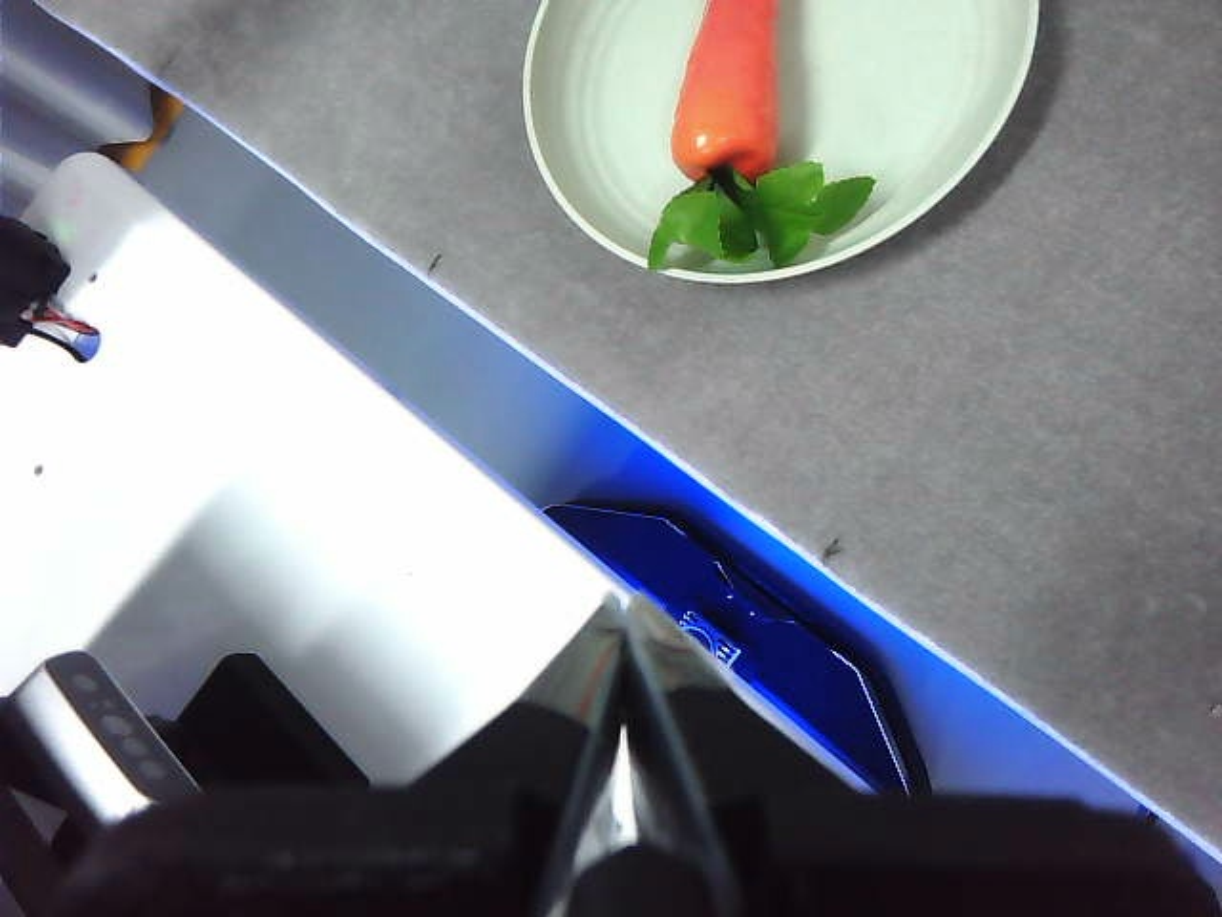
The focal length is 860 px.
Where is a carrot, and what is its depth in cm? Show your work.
Location: (728, 96)
Opposite edges: (682, 88), (775, 91)
Size in the image = √((775 − 682)² + (91 − 88)²) = 93 px
True size ≈ 3.6 cm
Distance = focal length × true size ÷ size in the image = 860 × 3.6 ÷ 93 = 33.3 cm
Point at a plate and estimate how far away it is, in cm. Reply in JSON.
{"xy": [898, 86], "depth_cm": 33.8}
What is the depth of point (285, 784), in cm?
36.2
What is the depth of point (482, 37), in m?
0.41
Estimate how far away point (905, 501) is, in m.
0.31
